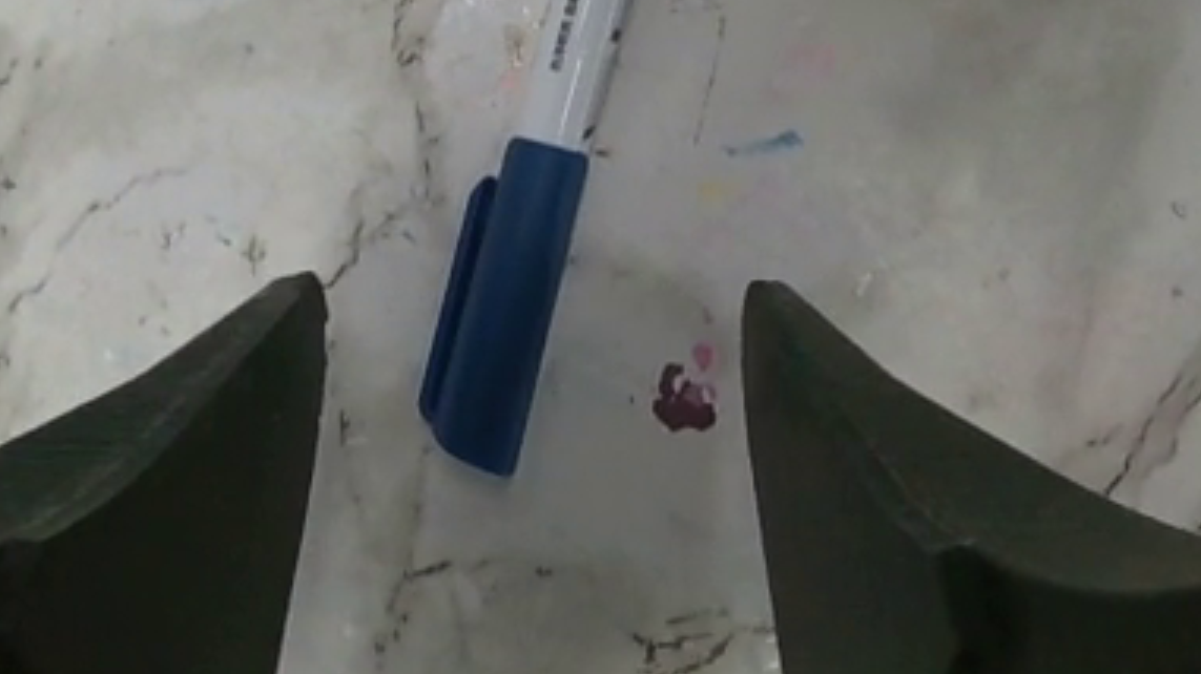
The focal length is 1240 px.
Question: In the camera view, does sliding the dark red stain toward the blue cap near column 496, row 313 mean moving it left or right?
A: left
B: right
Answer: A

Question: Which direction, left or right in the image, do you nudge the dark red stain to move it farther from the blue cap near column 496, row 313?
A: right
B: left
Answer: A

